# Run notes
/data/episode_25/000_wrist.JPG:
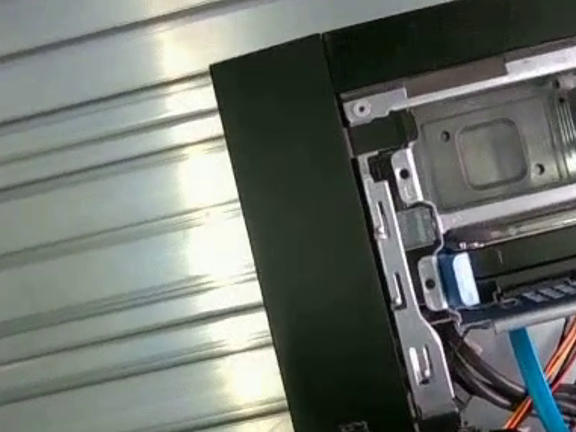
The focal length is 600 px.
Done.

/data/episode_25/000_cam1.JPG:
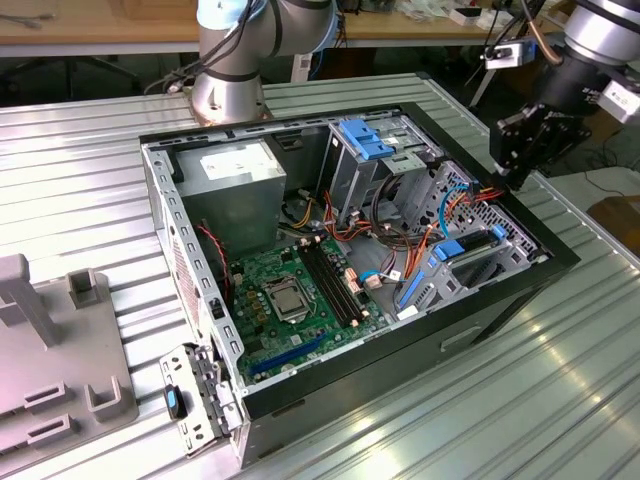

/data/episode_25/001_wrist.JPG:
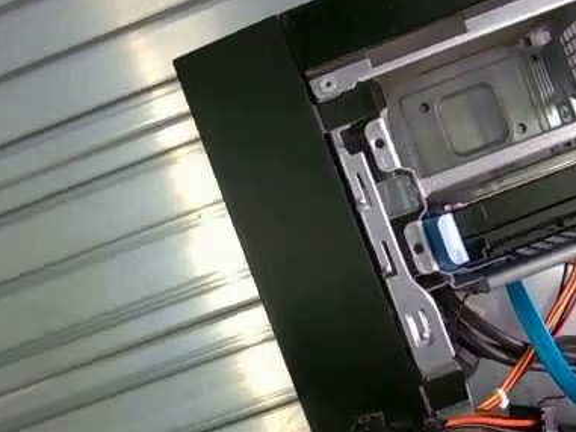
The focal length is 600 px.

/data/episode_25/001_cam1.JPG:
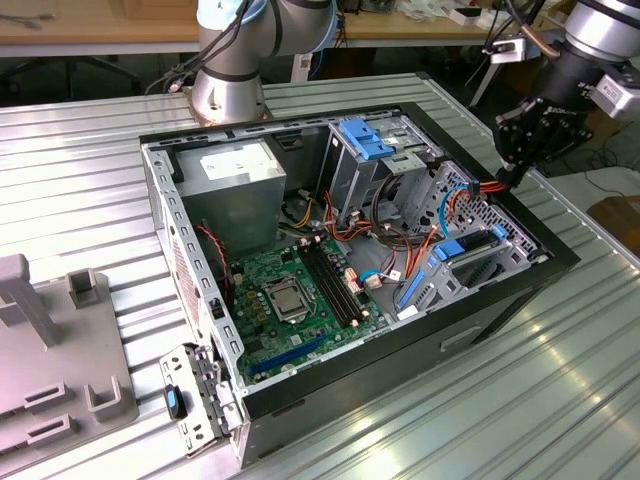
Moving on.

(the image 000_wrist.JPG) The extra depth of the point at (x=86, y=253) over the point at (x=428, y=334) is 19.9 cm.
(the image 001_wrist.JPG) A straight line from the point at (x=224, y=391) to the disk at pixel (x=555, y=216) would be 24.3 cm long.
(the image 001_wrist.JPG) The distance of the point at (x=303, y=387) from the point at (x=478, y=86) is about 22.7 cm.
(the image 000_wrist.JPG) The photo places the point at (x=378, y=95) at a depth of 18.2 cm.
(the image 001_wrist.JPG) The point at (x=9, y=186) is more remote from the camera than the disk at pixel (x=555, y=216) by 19.9 cm.
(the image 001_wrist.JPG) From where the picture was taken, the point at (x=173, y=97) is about 37.1 cm away.
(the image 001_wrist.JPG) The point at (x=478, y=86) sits 33.7 cm from the camera.
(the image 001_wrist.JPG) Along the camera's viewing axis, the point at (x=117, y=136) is 37.7 cm out.
